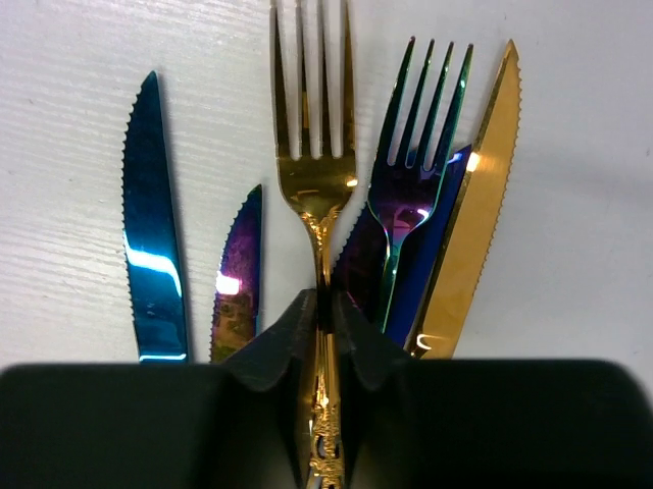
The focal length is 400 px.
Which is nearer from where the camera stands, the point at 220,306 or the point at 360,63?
the point at 360,63

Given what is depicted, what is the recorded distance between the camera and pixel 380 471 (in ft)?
0.174

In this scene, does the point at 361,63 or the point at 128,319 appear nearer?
the point at 361,63

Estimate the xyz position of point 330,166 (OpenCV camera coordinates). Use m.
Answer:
(0.002, -0.025, 0.130)

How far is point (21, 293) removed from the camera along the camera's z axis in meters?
0.147

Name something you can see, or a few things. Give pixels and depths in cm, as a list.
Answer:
- gold fork (311, 173): 13.0 cm

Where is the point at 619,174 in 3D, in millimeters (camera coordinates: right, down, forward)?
(107, -25, 143)

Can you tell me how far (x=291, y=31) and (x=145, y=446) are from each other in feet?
0.401

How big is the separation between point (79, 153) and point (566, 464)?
149mm

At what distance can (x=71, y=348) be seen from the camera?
15.6 centimetres

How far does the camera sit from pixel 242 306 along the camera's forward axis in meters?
0.151

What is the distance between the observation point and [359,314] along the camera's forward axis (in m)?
0.115

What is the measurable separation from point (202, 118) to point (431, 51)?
0.075m

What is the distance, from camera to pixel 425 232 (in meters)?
0.142

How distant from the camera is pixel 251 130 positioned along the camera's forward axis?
0.132 metres

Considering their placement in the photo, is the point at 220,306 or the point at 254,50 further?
the point at 220,306

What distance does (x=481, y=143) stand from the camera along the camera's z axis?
134 millimetres

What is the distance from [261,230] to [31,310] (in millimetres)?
94
